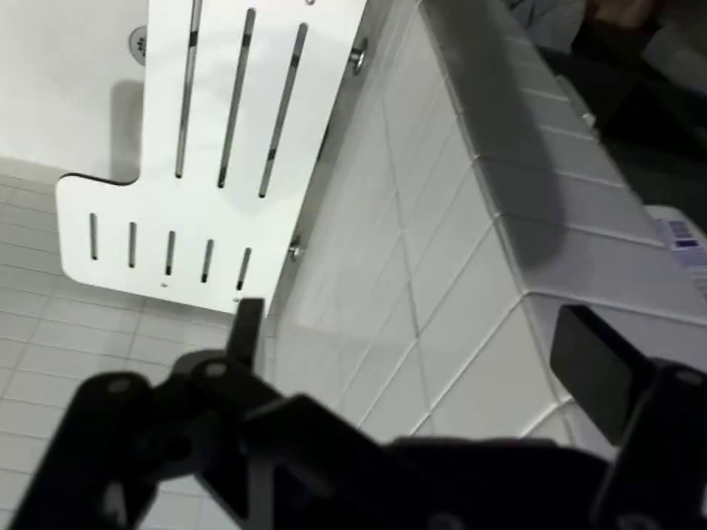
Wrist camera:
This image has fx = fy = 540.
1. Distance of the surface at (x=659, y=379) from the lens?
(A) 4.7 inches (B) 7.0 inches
(A) 4.7 inches
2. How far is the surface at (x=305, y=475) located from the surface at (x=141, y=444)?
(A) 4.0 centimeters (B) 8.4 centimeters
(A) 4.0 centimeters
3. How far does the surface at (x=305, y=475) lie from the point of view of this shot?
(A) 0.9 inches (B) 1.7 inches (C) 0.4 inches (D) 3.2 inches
(D) 3.2 inches
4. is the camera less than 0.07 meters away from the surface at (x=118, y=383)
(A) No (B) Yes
(A) No
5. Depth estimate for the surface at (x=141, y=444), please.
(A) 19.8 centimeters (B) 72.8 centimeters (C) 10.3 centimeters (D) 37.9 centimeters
(C) 10.3 centimeters
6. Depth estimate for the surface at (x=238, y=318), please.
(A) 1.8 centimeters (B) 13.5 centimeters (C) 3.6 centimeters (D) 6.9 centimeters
(B) 13.5 centimeters
